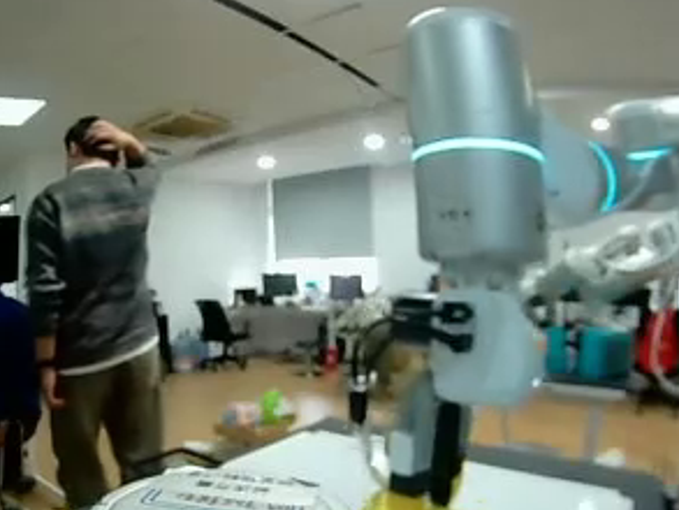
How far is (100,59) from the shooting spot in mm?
2859

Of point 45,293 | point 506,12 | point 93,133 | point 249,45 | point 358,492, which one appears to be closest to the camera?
point 358,492

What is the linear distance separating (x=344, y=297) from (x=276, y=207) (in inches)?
59.80

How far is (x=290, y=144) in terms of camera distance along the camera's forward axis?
5.139 metres

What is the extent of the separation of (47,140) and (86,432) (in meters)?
3.957

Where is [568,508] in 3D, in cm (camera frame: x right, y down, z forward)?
(32.7, 30.8, 54.5)

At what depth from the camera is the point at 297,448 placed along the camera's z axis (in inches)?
30.77

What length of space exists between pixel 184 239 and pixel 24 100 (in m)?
2.889

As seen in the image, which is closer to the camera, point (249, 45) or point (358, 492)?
point (358, 492)

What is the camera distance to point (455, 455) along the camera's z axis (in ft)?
1.221

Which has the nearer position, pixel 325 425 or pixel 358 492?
pixel 358 492

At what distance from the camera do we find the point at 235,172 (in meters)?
5.929

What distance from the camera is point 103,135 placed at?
140.2cm

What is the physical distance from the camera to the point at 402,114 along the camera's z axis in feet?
14.385

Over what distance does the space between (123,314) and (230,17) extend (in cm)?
207.7

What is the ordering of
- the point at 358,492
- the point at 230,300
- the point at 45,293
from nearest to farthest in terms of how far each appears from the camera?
1. the point at 358,492
2. the point at 45,293
3. the point at 230,300

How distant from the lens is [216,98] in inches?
155.03

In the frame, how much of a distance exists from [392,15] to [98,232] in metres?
2.292

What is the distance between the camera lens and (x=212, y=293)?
234.68 inches

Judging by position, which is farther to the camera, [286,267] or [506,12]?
[286,267]

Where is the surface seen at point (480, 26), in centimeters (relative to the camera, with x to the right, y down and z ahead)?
(10.8, -16.8, 31.9)

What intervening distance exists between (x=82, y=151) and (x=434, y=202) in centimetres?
139.8

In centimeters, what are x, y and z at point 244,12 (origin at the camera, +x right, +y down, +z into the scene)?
(-45.5, -142.7, 257.1)
